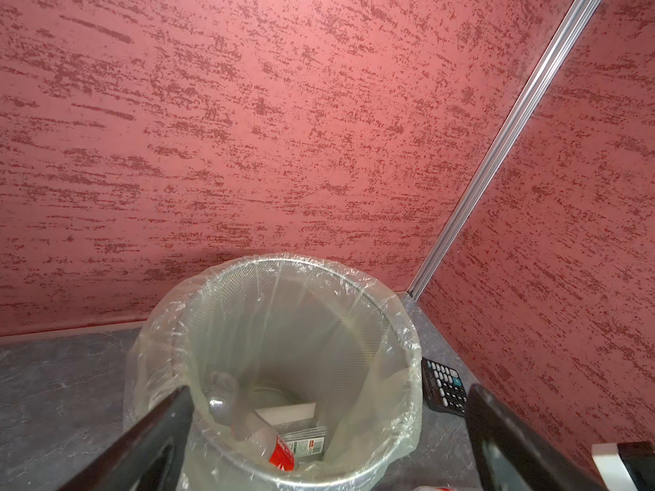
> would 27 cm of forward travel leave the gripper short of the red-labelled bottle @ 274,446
Nope
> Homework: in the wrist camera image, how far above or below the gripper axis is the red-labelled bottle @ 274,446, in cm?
28.3 cm down
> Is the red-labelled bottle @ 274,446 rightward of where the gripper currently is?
Nope
